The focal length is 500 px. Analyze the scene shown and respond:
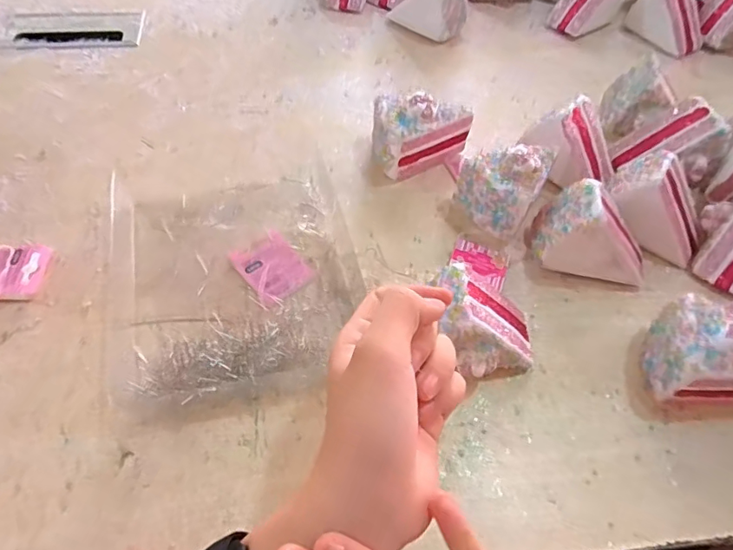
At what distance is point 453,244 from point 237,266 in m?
0.179

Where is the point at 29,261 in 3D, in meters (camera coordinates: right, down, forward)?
(-0.257, -0.010, 0.372)

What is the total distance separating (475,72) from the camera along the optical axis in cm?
58.4

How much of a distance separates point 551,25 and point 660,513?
56.8 centimetres

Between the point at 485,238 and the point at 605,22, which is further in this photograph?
the point at 605,22

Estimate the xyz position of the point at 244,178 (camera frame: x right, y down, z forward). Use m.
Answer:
(-0.110, -0.086, 0.446)

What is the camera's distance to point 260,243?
40.4 cm

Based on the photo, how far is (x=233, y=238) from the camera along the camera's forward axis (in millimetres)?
406

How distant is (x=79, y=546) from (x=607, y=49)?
0.716 meters

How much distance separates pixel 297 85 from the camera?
0.544 meters

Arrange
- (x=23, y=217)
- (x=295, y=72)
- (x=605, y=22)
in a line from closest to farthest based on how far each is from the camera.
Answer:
1. (x=23, y=217)
2. (x=295, y=72)
3. (x=605, y=22)

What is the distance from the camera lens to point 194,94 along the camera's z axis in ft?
1.702

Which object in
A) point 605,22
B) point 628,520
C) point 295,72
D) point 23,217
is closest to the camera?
point 628,520

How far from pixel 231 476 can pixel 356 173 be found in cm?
28.1

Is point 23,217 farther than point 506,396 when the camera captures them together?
Yes

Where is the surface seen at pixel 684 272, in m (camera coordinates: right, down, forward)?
(0.263, -0.002, 0.428)

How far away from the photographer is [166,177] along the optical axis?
1.449 feet

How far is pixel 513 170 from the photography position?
0.403 metres

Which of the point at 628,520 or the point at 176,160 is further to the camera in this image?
the point at 176,160

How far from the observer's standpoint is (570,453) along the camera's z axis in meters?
0.331

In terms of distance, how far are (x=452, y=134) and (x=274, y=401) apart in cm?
28.3

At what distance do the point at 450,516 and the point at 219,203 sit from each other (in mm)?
313

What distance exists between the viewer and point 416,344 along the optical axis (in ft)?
0.804
